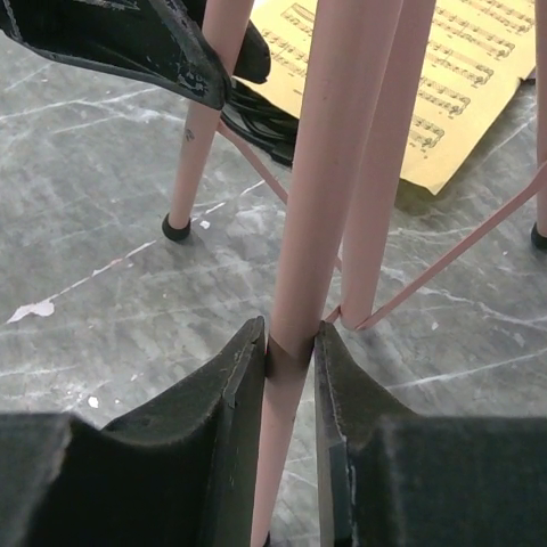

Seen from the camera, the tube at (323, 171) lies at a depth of 9.9 centimetres.
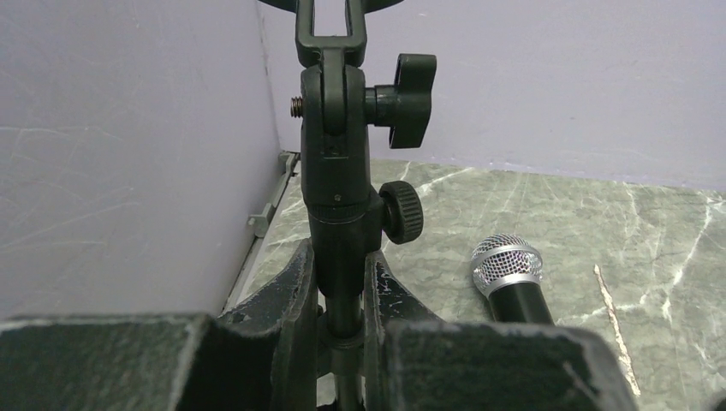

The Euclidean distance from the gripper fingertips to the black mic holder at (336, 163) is 4.8 centimetres.
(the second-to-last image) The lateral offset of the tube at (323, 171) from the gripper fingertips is 0.9 centimetres right.
